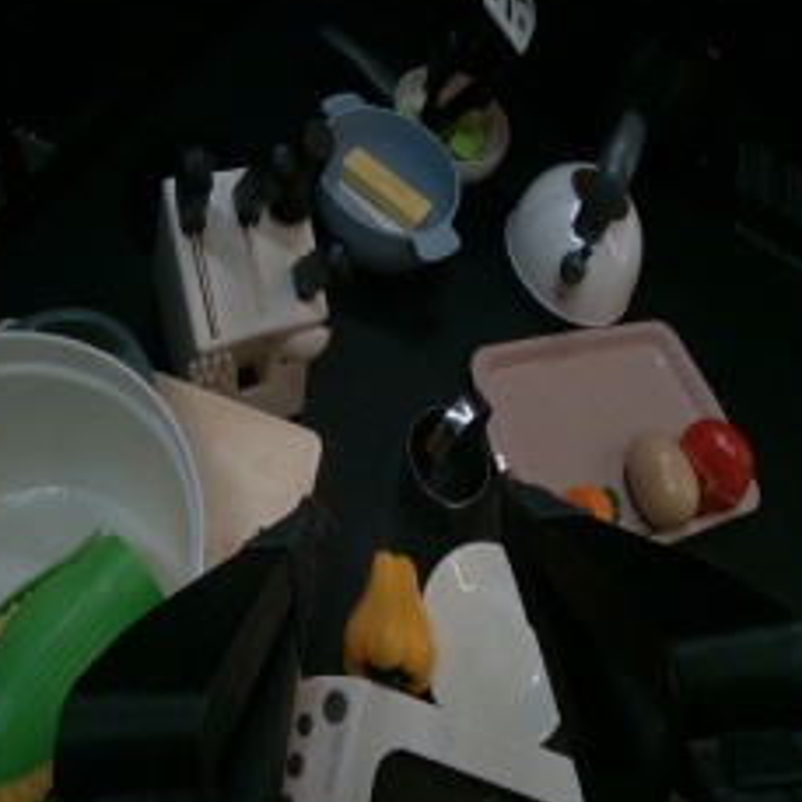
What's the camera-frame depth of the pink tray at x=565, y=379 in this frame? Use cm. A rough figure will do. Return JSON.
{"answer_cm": 44}

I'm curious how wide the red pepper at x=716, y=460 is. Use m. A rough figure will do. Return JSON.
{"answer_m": 0.04}

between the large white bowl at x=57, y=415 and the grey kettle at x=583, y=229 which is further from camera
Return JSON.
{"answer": "grey kettle"}

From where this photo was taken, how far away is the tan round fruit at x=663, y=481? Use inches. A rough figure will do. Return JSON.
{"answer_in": 15}

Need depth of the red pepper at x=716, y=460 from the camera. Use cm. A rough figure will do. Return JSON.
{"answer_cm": 38}

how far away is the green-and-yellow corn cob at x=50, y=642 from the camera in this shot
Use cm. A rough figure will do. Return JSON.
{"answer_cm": 15}

